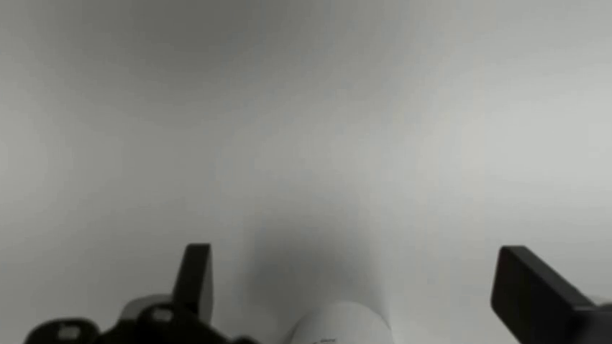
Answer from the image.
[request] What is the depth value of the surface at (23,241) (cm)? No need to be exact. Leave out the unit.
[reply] 37
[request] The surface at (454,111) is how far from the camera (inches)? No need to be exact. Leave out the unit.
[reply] 13
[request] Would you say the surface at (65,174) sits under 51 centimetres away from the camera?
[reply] Yes.
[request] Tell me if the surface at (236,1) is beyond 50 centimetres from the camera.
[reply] No.
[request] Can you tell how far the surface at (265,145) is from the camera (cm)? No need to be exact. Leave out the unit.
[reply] 35
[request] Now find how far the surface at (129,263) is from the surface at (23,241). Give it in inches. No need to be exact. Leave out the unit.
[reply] 3
